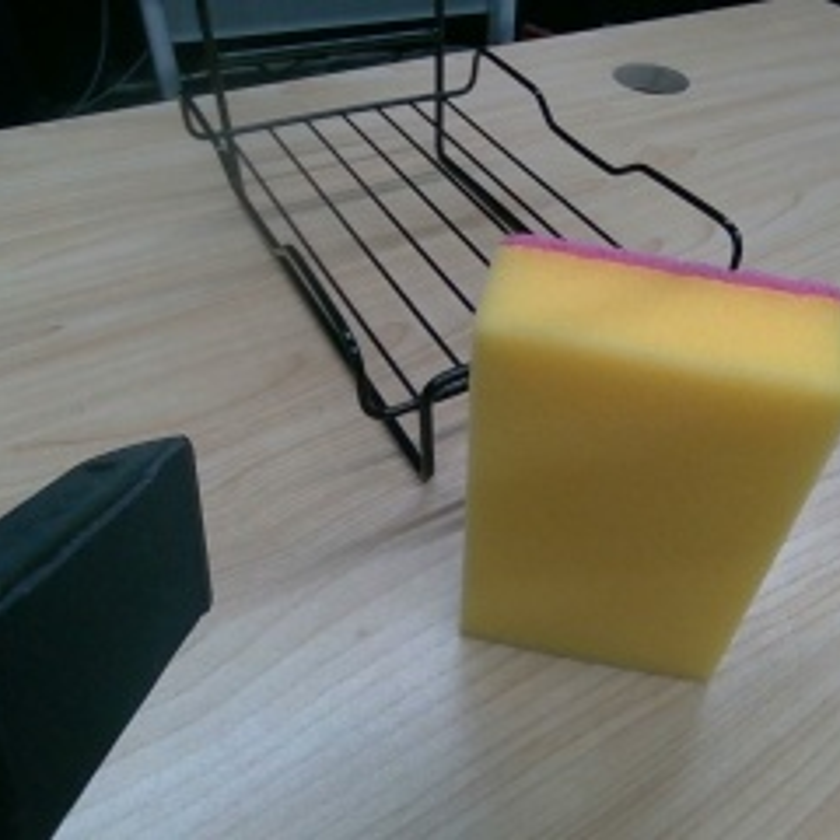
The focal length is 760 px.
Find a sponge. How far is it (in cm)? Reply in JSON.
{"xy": [663, 369], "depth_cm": 13.5}
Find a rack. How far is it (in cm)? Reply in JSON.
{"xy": [383, 187], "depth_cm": 37.3}
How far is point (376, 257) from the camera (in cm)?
33.2
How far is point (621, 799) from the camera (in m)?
0.184
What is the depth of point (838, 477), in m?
0.260
